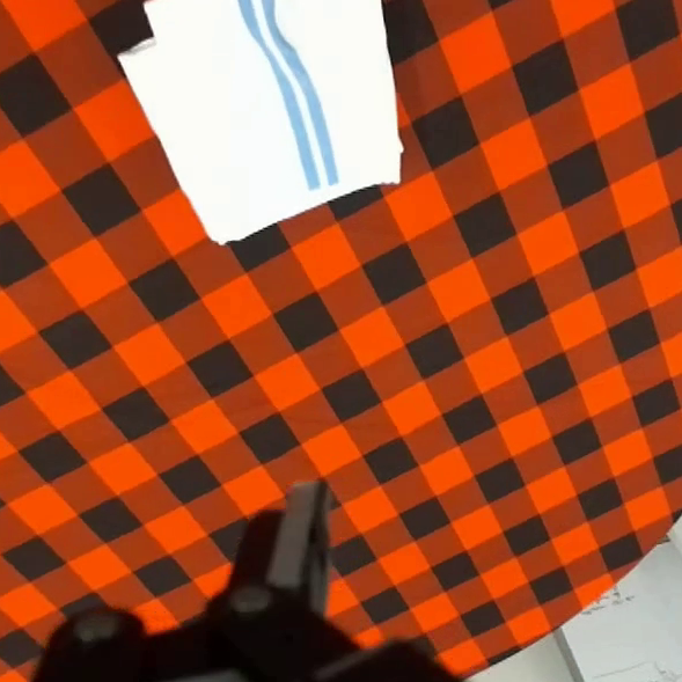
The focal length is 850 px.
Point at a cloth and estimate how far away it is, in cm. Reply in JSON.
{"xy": [281, 116], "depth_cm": 55.2}
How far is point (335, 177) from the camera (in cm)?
58.1
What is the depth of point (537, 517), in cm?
85.2
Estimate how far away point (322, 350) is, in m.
0.704
